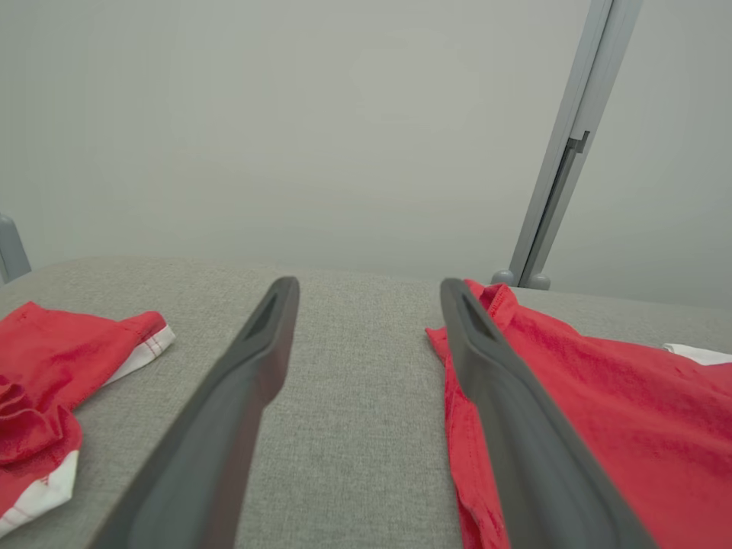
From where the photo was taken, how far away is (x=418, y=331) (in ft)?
1.003

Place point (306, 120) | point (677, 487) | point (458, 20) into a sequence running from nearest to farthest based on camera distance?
1. point (677, 487)
2. point (458, 20)
3. point (306, 120)

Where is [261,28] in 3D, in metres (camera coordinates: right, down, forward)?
(-0.149, -0.352, 0.522)

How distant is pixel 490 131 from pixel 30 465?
2.022 feet

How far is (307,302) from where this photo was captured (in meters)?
0.335

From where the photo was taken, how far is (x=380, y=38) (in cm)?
51.7

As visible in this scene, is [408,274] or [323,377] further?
[408,274]

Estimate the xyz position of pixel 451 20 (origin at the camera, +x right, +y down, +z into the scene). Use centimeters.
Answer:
(12.0, -35.5, 50.0)

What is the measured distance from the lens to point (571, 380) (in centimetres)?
24.6

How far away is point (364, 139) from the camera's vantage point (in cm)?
58.9

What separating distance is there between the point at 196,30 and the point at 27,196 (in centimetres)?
45.5

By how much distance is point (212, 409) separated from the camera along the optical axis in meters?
0.068

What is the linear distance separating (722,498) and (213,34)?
2.328 ft

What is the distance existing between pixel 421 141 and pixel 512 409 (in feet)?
1.874

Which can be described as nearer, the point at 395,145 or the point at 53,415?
the point at 53,415

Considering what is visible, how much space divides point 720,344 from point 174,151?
2.495 feet

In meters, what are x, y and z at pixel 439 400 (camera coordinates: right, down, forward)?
(0.048, 0.082, 0.239)

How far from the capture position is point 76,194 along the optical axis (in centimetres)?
66.8

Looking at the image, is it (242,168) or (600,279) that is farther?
(600,279)

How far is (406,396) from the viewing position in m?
0.240

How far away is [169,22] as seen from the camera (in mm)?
524

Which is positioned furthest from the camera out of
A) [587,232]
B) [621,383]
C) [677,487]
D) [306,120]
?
[587,232]
